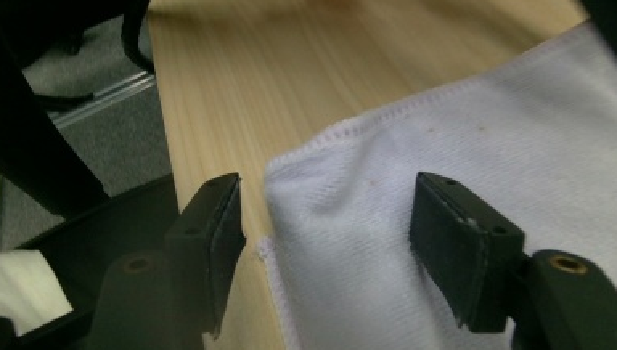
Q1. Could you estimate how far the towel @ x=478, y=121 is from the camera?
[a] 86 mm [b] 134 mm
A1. b

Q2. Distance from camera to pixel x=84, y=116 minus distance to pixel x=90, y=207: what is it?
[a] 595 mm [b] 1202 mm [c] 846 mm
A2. c

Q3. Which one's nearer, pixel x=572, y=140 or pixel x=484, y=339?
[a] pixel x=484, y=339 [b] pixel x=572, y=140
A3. a

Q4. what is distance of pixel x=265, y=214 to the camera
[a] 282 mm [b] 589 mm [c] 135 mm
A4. c

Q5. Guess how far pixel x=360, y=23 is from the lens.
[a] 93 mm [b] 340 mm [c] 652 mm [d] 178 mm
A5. d

